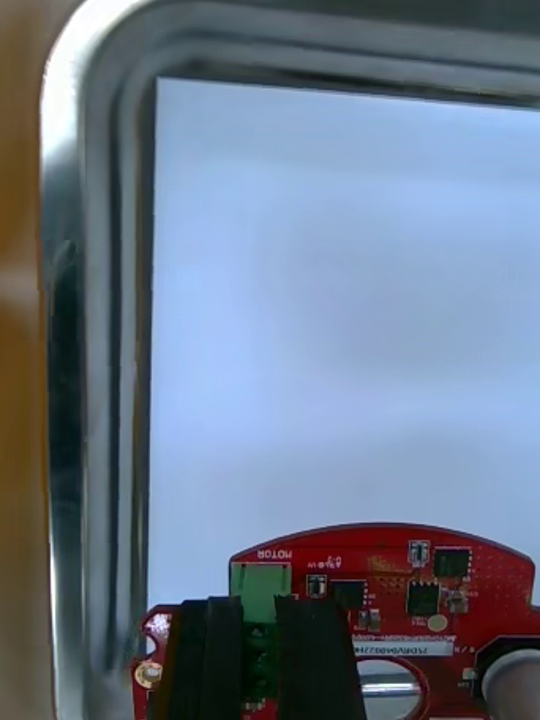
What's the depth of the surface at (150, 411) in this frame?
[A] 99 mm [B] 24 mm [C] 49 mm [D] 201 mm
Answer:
[D]
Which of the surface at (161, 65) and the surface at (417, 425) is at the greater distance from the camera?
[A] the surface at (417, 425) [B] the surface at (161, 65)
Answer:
[A]
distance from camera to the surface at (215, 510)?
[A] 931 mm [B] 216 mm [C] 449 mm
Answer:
[B]
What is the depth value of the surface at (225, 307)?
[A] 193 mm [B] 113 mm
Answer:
[A]
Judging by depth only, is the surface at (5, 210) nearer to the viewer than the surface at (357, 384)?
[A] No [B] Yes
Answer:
[B]
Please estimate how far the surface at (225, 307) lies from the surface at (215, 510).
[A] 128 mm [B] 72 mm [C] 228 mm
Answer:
[B]
